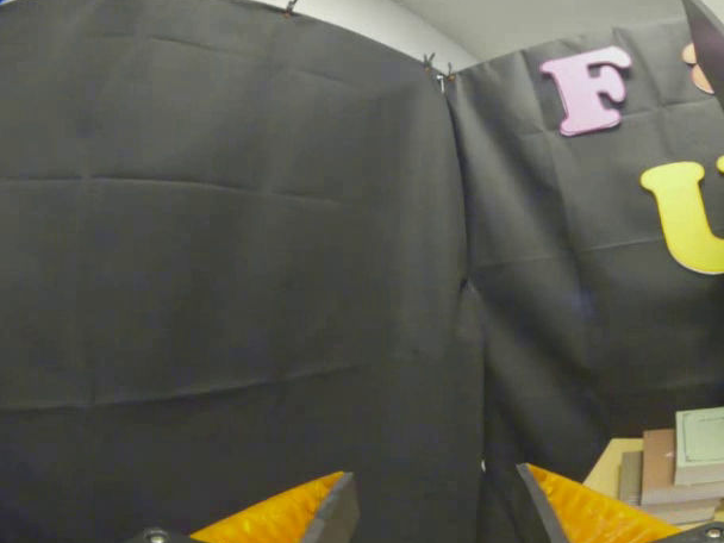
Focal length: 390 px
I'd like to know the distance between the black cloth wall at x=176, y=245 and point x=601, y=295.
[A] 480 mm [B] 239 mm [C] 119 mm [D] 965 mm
[D] 965 mm
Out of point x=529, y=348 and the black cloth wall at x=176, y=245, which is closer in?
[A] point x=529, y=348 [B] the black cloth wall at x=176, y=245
[B] the black cloth wall at x=176, y=245
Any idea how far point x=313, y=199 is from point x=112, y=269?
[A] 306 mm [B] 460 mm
[B] 460 mm
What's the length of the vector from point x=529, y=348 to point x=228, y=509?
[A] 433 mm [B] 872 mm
[B] 872 mm
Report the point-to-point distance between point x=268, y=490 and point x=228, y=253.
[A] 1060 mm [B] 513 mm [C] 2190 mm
[B] 513 mm
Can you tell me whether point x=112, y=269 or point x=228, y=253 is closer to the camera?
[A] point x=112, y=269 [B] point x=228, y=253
[A] point x=112, y=269
